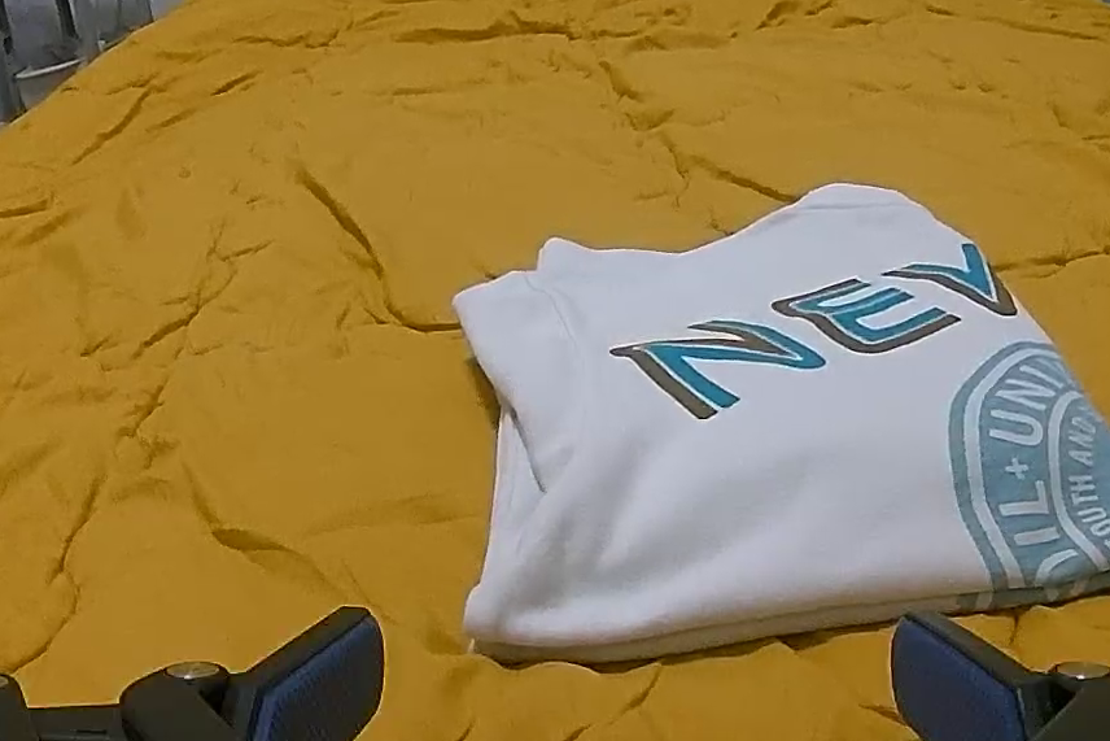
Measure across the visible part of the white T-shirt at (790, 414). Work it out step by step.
True size ≈ 23.7 cm
Endpoints: (494, 456), (1072, 375)
Apparent size = √((1072 - 494)² + (456 - 375)²) = 584 px
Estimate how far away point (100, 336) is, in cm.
53.5
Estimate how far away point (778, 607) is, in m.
0.299
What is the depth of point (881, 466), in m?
0.328
